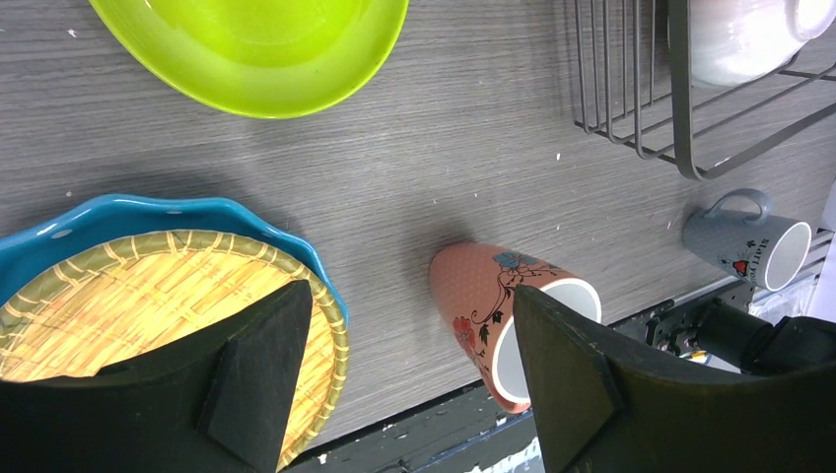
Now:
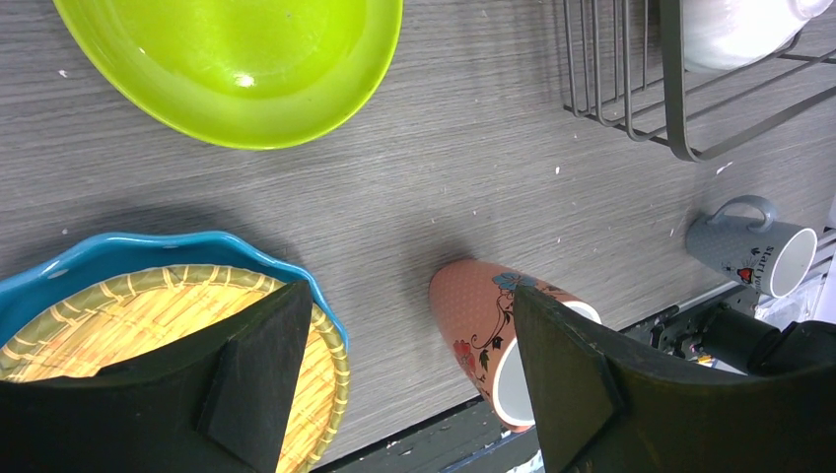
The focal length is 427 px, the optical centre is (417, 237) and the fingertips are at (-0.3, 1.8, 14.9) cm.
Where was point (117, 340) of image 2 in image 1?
[119, 304]
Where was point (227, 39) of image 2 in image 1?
[235, 5]
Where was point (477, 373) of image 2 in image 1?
[477, 349]
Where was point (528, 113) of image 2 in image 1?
[531, 98]
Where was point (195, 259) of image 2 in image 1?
[199, 225]
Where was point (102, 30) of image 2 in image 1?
out of view
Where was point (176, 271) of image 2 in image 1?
[180, 235]
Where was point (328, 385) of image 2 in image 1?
[327, 361]
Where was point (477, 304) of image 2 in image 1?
[478, 281]
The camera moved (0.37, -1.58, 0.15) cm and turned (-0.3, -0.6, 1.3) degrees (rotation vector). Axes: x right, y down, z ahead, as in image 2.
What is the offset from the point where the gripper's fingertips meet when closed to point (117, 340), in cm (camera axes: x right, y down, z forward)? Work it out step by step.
In image 1: (119, 304)
Lens distortion: small
Corrected for the turn = (119, 304) rotated by (0.3, 0.6, -1.3) degrees = (127, 308)
Shift in y = 308 - 340 = -32 px
Pixels from centre = 308 - 237 = 71 px
Depth = (focal length * move down - pixels from centre * move ahead) / shift = (427 * (-1.58) - 71 * 0.15) / (-32) = (-674.66 - 10.65) / (-32) = -685.31 / (-32) = 21.4 cm
Right of the camera: about -15.2 cm
Down from the camera: about 5.2 cm
From the fingertips = (right, down, depth) - fingertips = (-15.2, 5.2, 21.4) - (-0.3, 1.8, 14.9) = (-14.9, 3.4, 6.5) cm
If I closed now, would that point be between the fingertips? no
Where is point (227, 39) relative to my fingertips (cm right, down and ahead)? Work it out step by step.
In image 1: (235, 5)
Lens distortion: small
Corrected for the turn = (235, 5) rotated by (0.3, 0.6, -1.3) degrees = (235, 7)
Shift in y = 7 - 39 = -32 px
Pixels from centre = 7 - 237 = -230 px
Depth = (focal length * move down - pixels from centre * move ahead) / shift = (427 * (-1.58) - (-230) * 0.15) / (-32) = (-674.66 - (-34.5)) / (-32) = -640.16 / (-32) = 20.0 cm
Right of the camera: about -9.0 cm
Down from the camera: about -9.4 cm
From the fingertips = (right, down, depth) - fingertips = (-9.0, -9.4, 20.0) - (-0.3, 1.8, 14.9) = (-8.7, -11.2, 5.1) cm
If I closed now, would that point be between the fingertips? no
